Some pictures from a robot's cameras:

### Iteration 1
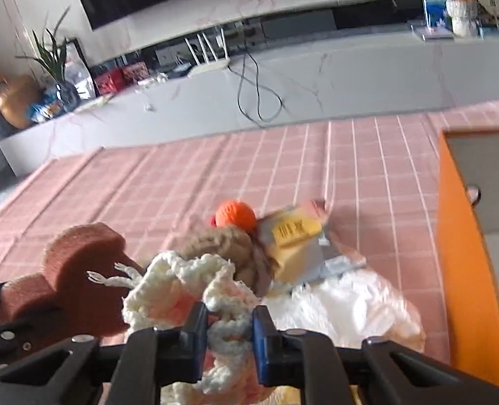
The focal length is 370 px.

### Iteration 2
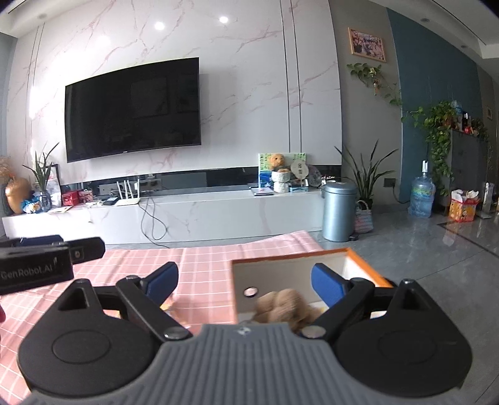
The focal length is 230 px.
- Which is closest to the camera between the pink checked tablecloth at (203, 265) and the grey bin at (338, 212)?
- The pink checked tablecloth
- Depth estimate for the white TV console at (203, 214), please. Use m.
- 1.652 m
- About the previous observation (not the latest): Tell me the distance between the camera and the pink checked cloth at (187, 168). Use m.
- 0.612 m
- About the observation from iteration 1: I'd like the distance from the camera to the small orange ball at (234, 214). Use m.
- 0.390 m
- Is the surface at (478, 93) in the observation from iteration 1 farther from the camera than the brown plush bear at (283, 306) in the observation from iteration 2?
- Yes
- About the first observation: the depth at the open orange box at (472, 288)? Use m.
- 0.187 m
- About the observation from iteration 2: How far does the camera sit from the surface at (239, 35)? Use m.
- 1.528 m
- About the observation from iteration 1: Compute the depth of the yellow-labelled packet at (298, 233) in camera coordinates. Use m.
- 0.361 m
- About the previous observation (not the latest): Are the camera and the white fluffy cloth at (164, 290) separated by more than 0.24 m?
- No
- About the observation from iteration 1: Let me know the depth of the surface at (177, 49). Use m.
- 1.841 m
